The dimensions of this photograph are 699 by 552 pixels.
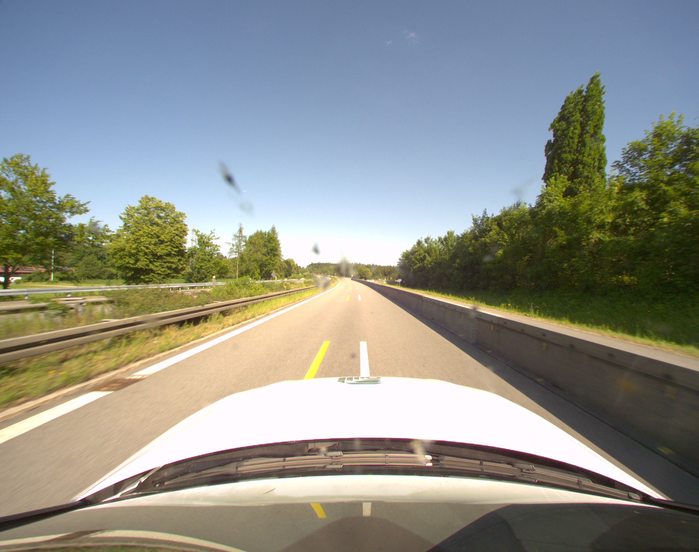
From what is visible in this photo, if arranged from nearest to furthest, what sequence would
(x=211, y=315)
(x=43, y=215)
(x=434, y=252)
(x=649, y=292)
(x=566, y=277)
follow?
(x=211, y=315), (x=649, y=292), (x=566, y=277), (x=43, y=215), (x=434, y=252)

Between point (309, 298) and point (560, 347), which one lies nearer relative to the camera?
point (560, 347)

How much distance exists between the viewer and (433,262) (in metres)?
39.5

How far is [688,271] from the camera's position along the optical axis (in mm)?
9581

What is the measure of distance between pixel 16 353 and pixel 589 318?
53.7 feet

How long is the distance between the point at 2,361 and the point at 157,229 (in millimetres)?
27064

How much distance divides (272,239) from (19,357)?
58365 millimetres

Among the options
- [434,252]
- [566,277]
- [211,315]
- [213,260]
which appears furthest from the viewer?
[434,252]

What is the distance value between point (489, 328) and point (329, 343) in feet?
11.2

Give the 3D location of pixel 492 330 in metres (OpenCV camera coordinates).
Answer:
(2.84, 1.08, 5.20)

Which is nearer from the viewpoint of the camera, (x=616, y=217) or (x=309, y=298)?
(x=616, y=217)

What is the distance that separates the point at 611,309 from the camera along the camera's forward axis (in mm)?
11358

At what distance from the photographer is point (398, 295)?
17.4 metres

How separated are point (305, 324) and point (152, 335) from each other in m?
4.05

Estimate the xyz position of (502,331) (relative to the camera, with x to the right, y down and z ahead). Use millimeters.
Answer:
(2818, 1014, 4829)

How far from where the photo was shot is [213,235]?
36.6 m

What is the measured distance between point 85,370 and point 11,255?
20.6 metres

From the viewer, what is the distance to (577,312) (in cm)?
1201

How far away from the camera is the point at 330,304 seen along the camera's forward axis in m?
15.7

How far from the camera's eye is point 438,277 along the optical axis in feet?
117

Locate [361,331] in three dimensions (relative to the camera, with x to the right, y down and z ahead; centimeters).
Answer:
(34, 154, 751)

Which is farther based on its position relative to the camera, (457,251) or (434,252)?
(434,252)

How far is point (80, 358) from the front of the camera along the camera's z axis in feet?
14.7
